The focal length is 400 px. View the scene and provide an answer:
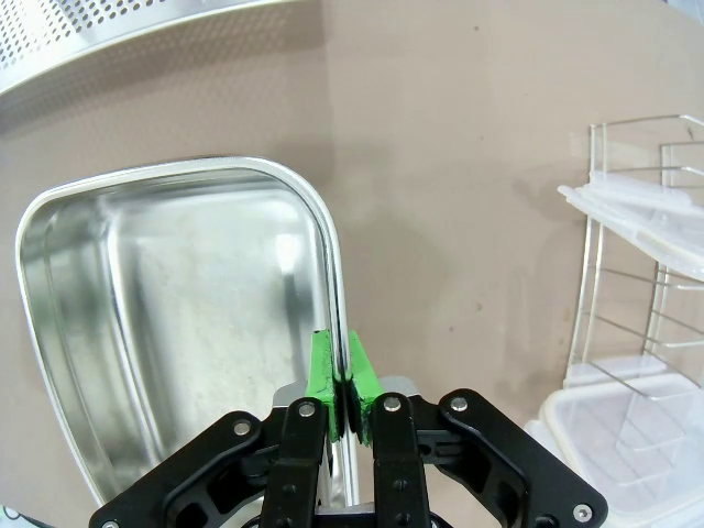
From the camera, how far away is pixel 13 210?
25.0cm

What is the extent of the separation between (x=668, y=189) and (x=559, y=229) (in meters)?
0.142

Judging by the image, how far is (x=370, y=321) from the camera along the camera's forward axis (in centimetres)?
28.0

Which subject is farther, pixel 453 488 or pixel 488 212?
pixel 453 488

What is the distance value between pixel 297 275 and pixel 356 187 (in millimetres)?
72

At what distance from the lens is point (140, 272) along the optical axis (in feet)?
0.803

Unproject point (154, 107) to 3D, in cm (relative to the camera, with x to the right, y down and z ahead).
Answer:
(-14.8, -12.0, 25.0)

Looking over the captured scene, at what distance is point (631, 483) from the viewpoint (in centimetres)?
20.4

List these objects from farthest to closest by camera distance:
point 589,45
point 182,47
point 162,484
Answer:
1. point 589,45
2. point 182,47
3. point 162,484

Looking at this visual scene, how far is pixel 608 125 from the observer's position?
277mm

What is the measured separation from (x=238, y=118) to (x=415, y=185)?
132 millimetres

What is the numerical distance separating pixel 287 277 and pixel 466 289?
0.128 meters

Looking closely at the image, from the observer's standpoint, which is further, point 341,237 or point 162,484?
point 341,237

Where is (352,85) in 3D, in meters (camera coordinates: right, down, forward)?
(-0.003, -0.130, 0.258)

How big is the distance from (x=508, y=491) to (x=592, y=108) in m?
0.314

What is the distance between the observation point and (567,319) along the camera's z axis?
0.964ft

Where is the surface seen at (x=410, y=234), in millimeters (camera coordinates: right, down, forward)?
(38, -25, 275)

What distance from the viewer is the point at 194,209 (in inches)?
9.41

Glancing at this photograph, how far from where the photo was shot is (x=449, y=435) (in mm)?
96

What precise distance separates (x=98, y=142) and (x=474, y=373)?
0.340 meters

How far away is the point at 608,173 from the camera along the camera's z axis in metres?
0.282

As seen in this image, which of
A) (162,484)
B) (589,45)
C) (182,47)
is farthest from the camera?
(589,45)
